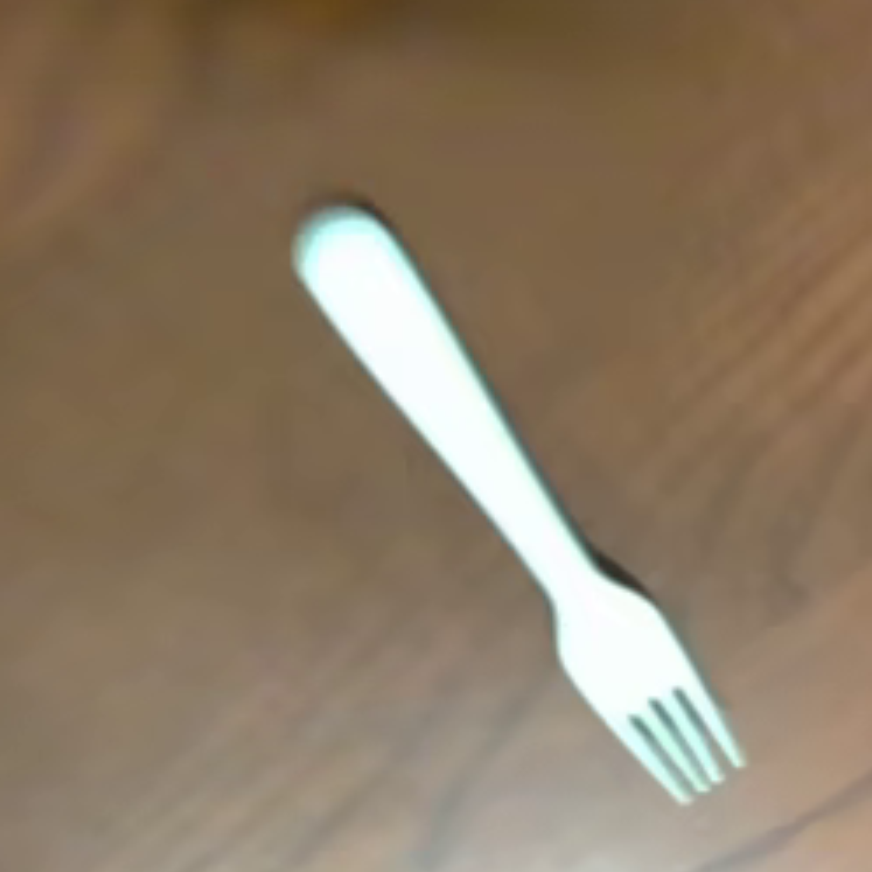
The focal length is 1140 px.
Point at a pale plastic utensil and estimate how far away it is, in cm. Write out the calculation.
Pixel: (628, 667)
Edge pixels: (323, 212), (711, 787)
Size in the image = √((711 − 323)² + (787 − 212)²) = 694 px
Actual size ≈ 16.7 cm
Depth = focal length × actual size / size in the image = 1140 × 16.7 / 694 = 27.4 cm
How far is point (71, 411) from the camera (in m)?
0.27
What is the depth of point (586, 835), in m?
0.28
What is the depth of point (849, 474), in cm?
27.4
